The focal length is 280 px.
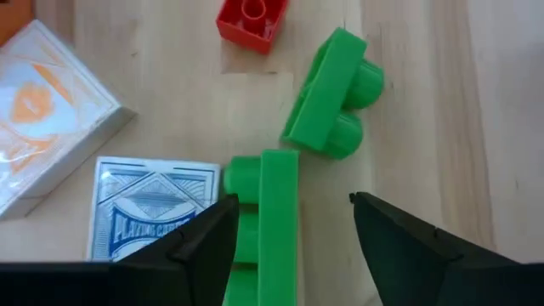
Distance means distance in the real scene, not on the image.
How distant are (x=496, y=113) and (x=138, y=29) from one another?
23.2 cm

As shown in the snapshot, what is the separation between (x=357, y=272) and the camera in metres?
0.168

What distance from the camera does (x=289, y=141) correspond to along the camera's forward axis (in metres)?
0.151

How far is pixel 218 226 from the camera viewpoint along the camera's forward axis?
0.253 ft

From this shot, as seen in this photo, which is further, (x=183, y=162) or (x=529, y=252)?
(x=529, y=252)

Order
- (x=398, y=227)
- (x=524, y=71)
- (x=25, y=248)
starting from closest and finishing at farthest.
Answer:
(x=398, y=227)
(x=25, y=248)
(x=524, y=71)

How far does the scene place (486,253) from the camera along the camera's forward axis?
6.1 cm

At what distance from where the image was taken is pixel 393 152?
172mm

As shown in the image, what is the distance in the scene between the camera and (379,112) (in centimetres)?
17.2

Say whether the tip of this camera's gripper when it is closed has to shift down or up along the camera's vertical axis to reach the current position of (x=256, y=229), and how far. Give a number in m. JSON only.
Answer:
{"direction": "down", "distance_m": 0.018}

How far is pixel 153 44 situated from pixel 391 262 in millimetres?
170

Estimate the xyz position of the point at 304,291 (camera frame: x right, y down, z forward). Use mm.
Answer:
(18, 82, 166)

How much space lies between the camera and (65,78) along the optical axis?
0.145m

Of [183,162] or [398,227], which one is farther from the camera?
[183,162]

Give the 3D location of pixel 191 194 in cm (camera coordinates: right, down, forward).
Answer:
(-4.4, 2.1, 14.6)

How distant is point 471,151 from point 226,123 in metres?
0.156

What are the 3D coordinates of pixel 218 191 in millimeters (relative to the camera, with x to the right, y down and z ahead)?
(-30, 19, 147)

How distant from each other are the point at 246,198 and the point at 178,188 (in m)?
0.037

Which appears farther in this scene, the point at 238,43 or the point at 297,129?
the point at 238,43

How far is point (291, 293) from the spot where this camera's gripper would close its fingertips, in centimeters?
5.2

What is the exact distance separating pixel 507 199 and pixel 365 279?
10.6 centimetres

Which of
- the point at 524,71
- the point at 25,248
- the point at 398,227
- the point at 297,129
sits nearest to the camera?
the point at 398,227

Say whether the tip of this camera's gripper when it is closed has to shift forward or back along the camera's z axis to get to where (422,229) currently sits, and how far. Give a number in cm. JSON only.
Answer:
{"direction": "back", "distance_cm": 3.6}

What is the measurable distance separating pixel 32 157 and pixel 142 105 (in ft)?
0.199

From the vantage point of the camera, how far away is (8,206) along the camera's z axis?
0.463 ft

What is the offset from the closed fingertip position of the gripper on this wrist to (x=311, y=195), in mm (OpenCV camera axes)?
(12, 5, 58)

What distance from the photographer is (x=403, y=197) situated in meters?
0.171
